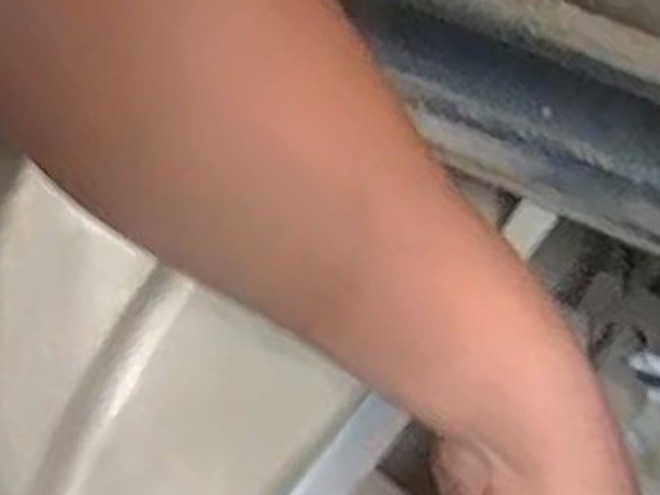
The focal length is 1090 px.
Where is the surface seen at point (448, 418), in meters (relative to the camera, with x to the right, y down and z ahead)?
(0.036, 0.052, 0.337)

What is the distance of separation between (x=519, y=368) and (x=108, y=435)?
179mm

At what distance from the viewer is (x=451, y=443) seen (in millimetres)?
358

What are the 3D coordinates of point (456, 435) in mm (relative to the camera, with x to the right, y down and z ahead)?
(40, 60, 353)

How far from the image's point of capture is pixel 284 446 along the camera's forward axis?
40.9 cm

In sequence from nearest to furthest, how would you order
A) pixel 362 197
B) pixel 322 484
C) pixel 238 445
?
pixel 362 197 < pixel 322 484 < pixel 238 445

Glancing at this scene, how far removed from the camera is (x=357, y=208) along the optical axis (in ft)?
0.979

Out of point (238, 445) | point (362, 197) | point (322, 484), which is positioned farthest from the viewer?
point (238, 445)

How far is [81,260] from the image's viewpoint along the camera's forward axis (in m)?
0.441

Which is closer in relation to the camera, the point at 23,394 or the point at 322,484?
the point at 322,484

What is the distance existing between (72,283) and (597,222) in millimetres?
207

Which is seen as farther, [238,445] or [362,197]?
[238,445]

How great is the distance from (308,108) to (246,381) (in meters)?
0.162

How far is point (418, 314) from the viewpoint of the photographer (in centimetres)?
31.5

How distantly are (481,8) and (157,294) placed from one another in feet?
0.545

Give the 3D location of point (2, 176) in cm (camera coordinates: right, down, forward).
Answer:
(-14.0, -3.0, 45.9)

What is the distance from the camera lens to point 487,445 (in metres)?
0.346

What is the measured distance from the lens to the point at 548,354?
324 millimetres

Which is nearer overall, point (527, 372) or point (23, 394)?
point (527, 372)

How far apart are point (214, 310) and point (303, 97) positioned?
0.529ft

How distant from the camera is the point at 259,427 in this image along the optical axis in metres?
0.414

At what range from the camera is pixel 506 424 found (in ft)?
1.088

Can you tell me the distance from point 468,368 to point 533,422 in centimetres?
2.6
